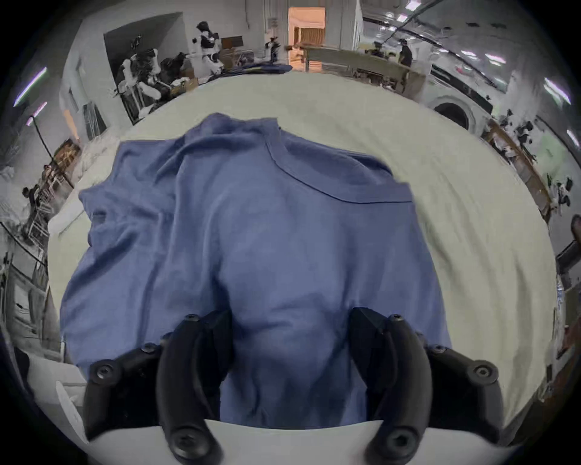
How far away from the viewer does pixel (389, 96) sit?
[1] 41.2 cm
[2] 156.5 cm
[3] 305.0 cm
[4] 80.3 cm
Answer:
1
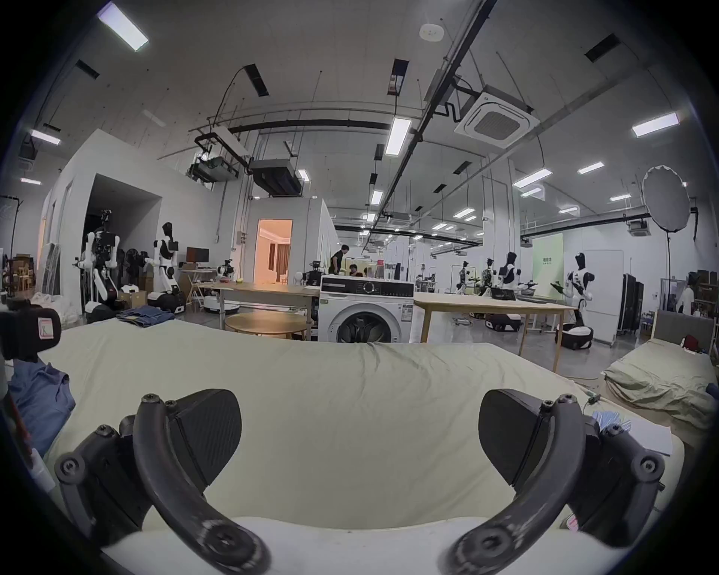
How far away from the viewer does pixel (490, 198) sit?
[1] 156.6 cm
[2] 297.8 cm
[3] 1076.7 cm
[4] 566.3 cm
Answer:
4
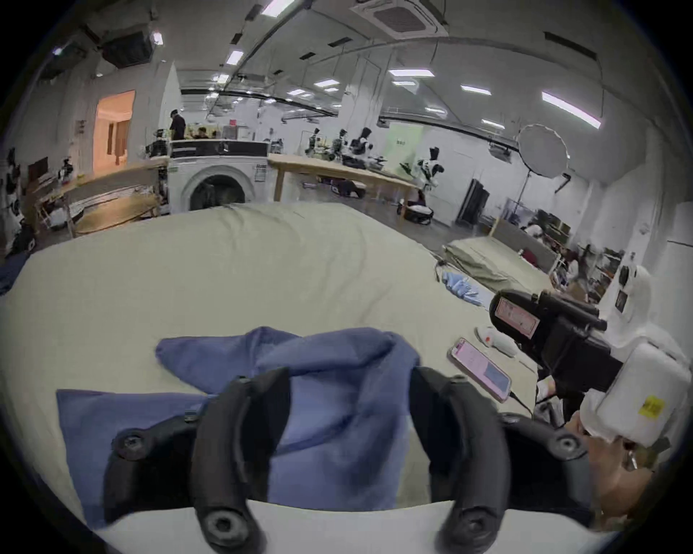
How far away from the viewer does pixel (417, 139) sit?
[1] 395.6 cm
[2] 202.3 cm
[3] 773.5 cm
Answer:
1
